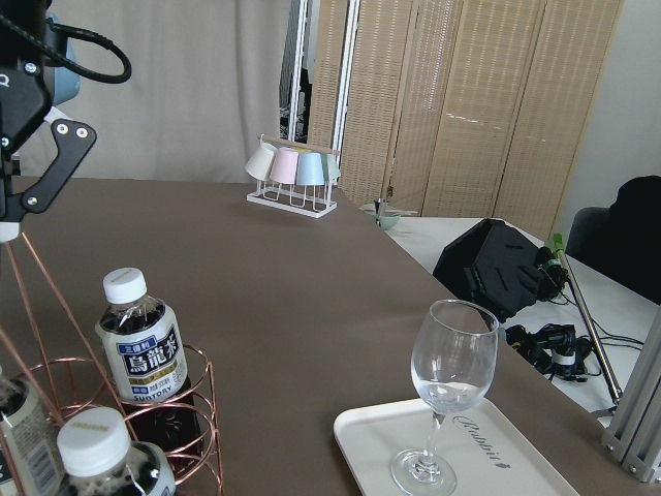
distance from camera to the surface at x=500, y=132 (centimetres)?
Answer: Roughly 235.1 centimetres from the viewpoint.
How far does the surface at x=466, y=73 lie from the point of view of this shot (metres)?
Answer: Roughly 2.211 metres from the viewpoint.
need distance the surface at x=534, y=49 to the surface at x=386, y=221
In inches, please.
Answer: That's roughly 52.8 inches.
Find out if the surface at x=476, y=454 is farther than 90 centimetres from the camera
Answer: No.
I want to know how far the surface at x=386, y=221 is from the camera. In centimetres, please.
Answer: It's roughly 152.0 centimetres from the lens.
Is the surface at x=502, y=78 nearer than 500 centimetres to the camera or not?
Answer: Yes.
